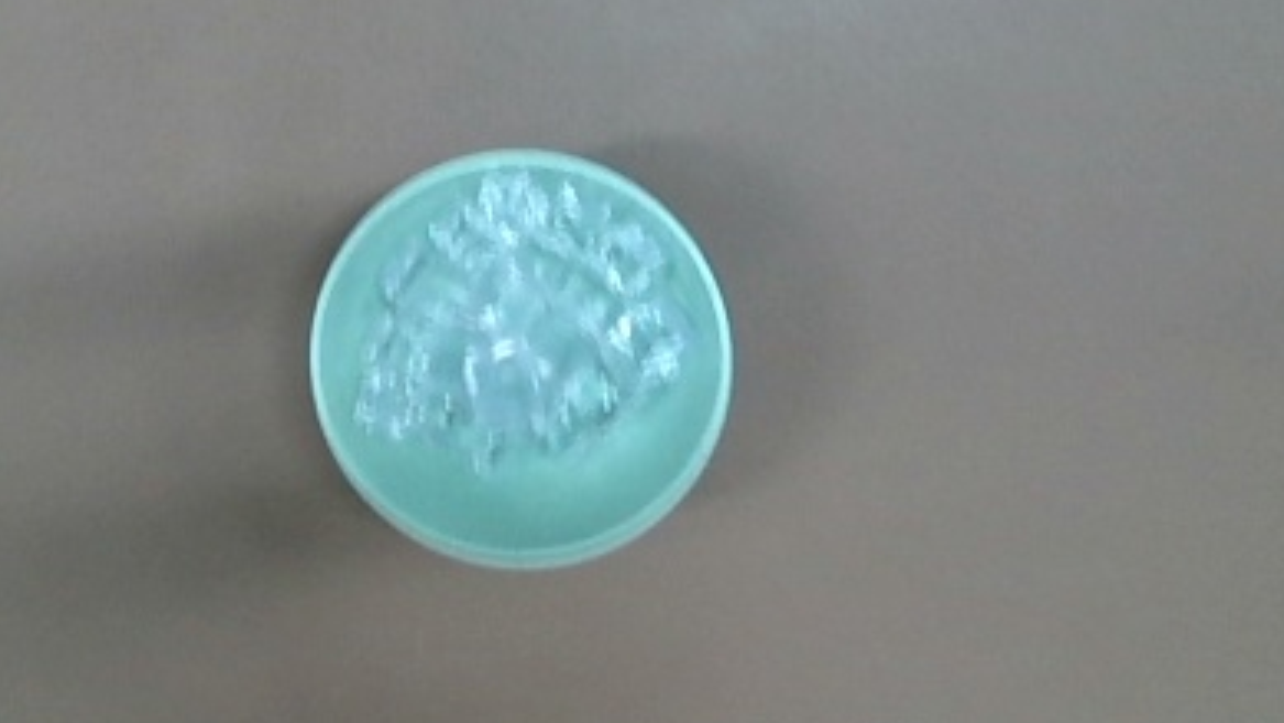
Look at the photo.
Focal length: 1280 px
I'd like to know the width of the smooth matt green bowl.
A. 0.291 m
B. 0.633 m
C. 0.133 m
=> C
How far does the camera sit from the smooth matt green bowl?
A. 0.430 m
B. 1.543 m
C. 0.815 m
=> A
